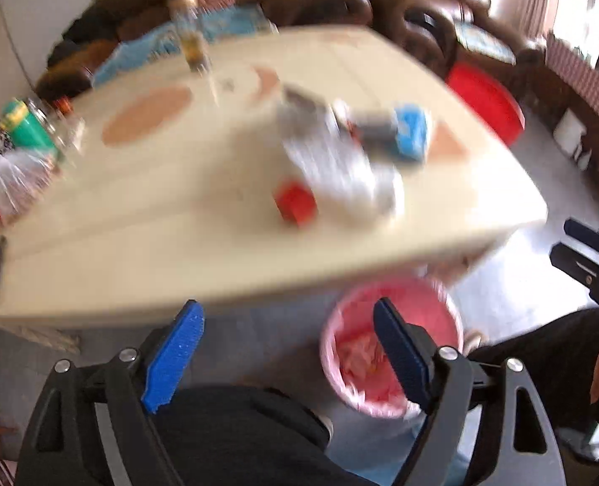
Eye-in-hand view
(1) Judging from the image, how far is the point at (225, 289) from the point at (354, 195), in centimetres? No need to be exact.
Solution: 15
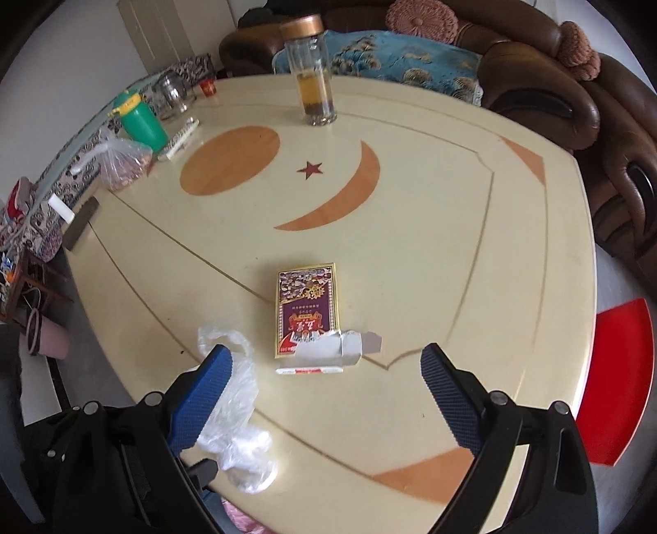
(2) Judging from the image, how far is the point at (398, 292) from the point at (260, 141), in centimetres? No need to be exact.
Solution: 36
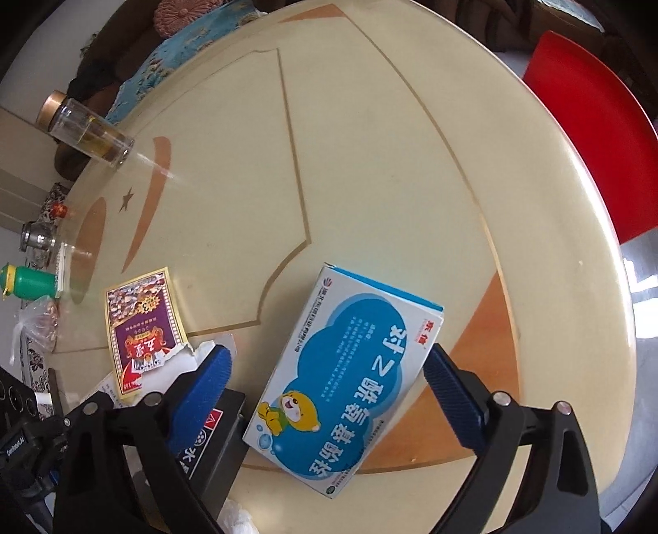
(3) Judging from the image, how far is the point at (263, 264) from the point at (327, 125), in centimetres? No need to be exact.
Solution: 11
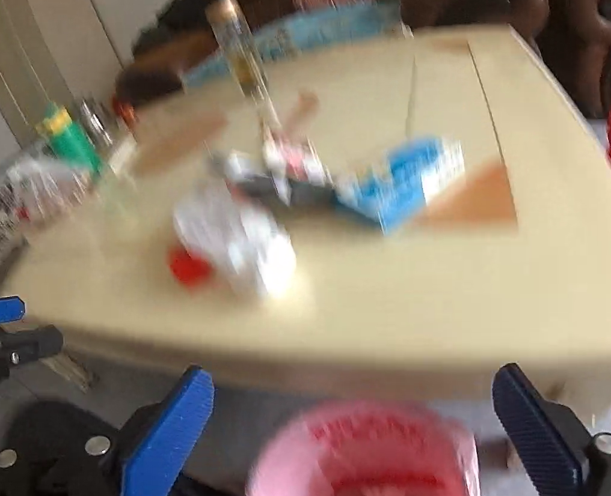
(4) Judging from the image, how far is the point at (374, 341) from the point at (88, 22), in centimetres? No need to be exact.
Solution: 319
